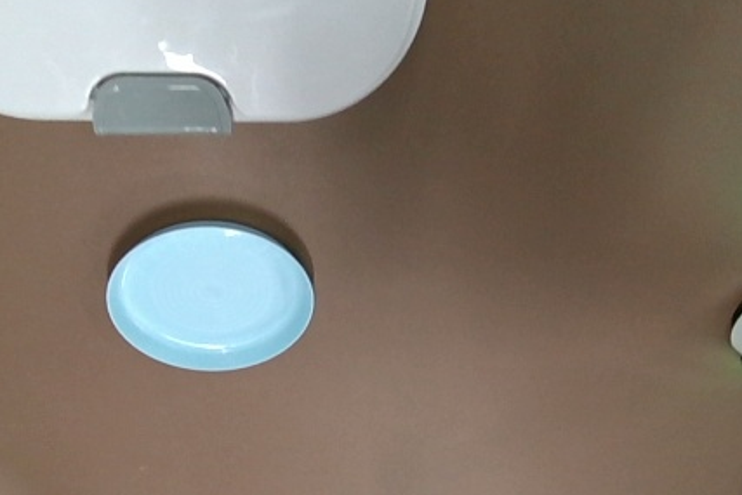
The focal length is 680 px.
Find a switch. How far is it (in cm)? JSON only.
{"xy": [164, 105], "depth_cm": 31.4}
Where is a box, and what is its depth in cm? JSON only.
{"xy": [138, 13], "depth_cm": 28.6}
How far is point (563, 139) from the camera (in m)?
0.541
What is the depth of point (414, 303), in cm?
67.4
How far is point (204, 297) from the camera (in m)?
0.632
